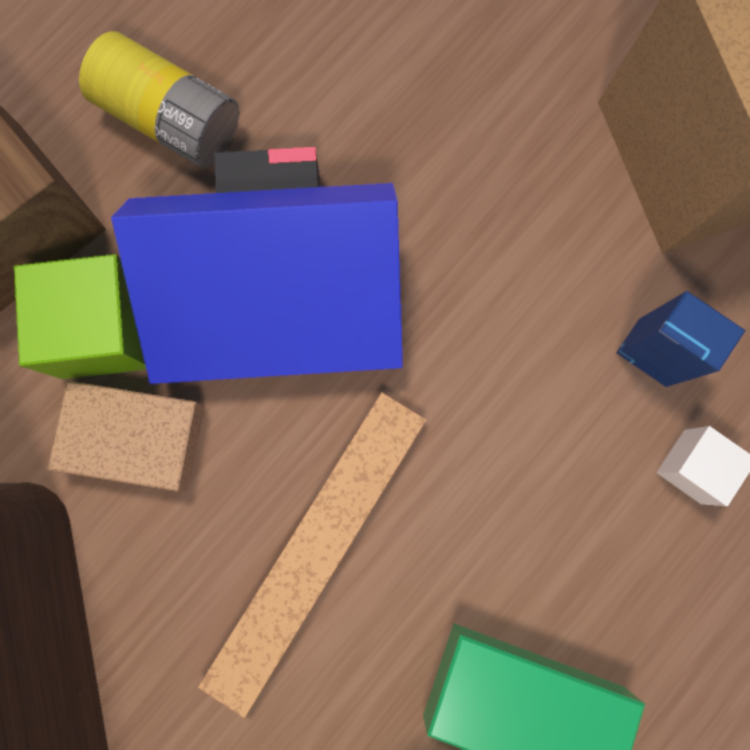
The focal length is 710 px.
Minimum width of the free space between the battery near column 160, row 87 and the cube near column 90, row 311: 54 millimeters
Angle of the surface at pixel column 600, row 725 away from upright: 90°
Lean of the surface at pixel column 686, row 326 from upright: 90°
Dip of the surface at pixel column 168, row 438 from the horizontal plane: 0°
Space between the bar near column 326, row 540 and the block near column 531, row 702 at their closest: 55 millimeters
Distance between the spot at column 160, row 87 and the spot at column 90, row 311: 101 millimeters
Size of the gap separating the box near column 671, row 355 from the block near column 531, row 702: 127 millimeters
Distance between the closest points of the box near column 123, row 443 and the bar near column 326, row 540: 49 millimeters
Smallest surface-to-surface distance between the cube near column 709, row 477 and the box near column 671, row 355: 20 millimeters
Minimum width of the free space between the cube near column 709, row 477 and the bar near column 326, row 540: 104 millimeters
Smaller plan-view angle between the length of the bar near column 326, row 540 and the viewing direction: 29°
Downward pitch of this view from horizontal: 82°
